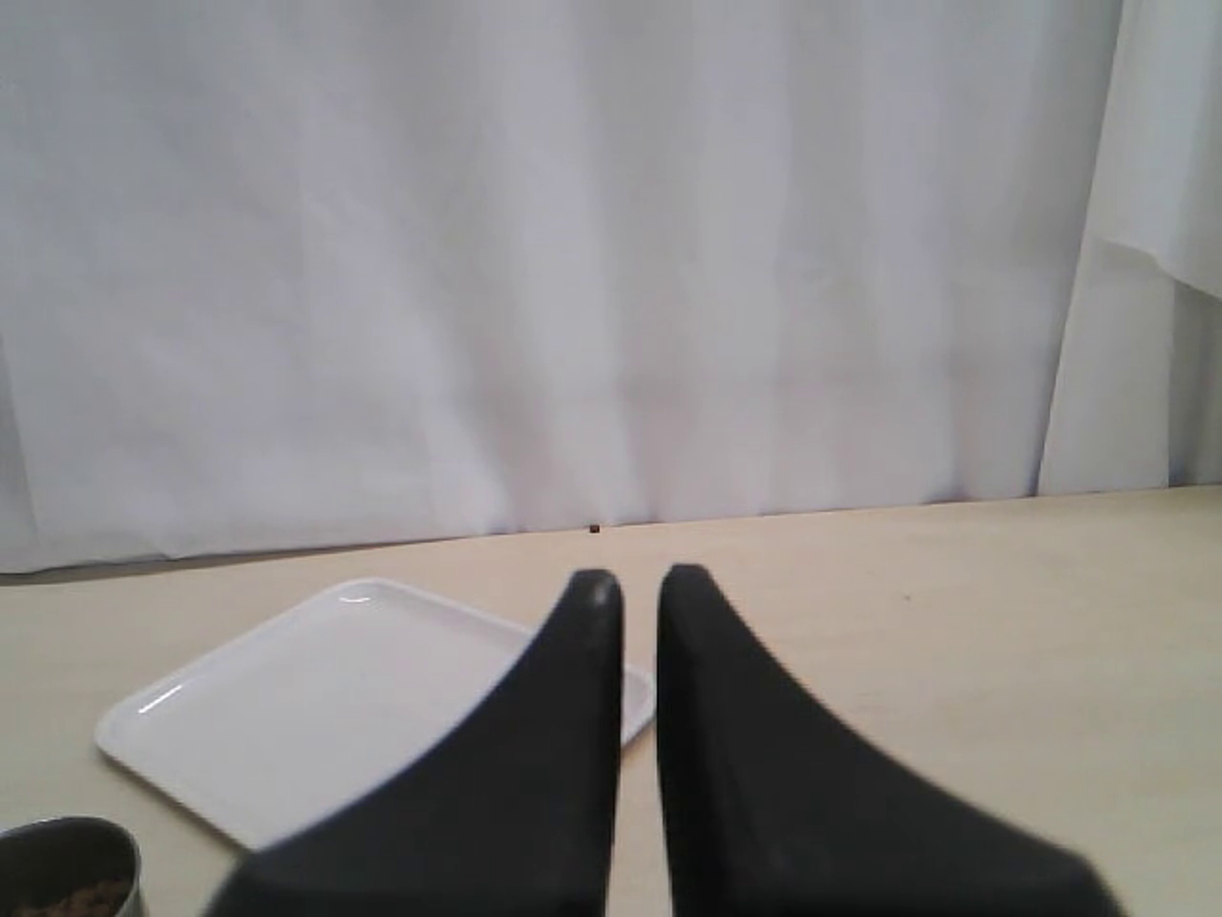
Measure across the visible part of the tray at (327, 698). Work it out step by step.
Physical size ≈ 19.3 cm
Opposite edges: (164, 791), (485, 614)
Size in the image = √((485 − 164)² + (791 − 614)²) = 367 px
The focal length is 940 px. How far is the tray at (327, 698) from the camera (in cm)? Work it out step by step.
Distance = focal length × physical size / size in the image = 940 × 19.3 / 367 = 49.4 cm
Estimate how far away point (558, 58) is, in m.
0.59
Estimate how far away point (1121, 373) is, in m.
0.69
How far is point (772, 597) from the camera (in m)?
0.60
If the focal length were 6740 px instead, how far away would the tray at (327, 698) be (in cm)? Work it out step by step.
Distance = focal length × physical size / size in the image = 6740 × 19.3 / 367 = 354.4 cm
